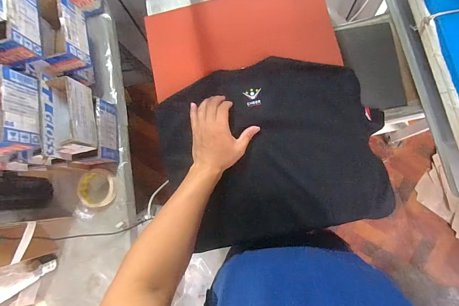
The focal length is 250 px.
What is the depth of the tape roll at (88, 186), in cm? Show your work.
Opposite edges: (77, 188), (116, 188)
True size ~ 10.3 cm
Apparent size = 116 - 77 = 39 px
Depth = focal length * true size / apparent size = 250 * 10.3 / 39 = 66.0 cm
